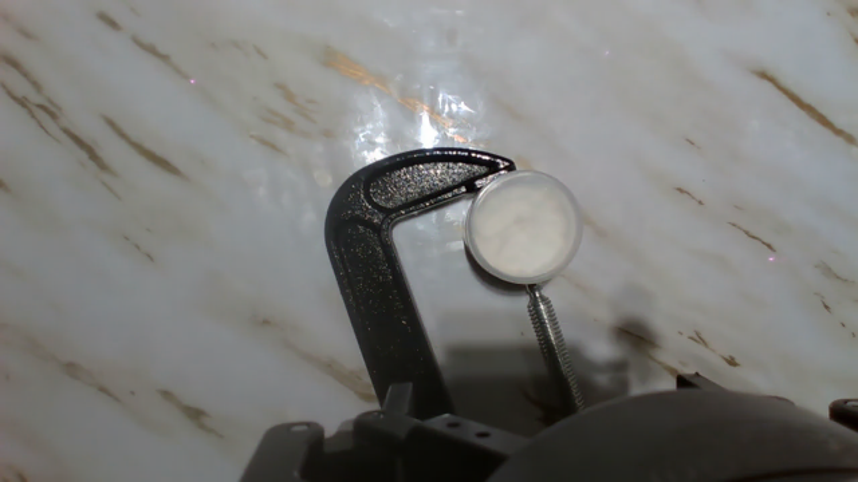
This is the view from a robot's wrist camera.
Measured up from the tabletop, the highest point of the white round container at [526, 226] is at 7 cm.
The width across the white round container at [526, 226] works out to 7 cm.
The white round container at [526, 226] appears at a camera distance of 37 cm.
